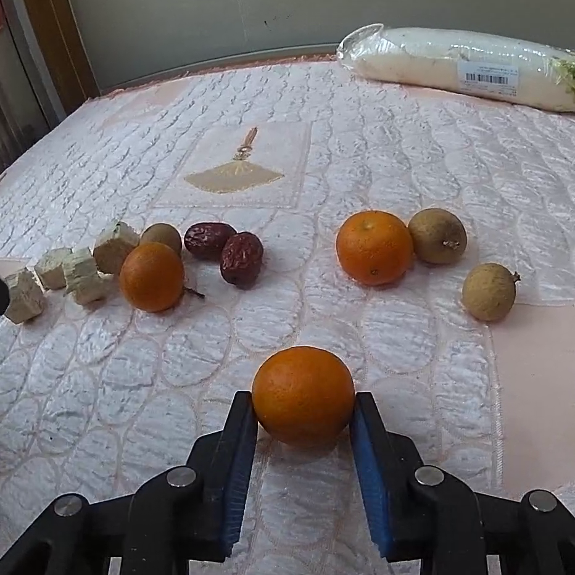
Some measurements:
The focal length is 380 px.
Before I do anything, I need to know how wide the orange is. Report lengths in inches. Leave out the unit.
1.2
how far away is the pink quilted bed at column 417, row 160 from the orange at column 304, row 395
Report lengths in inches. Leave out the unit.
8.0
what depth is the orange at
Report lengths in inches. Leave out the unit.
4.1
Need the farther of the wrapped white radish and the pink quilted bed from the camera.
wrapped white radish
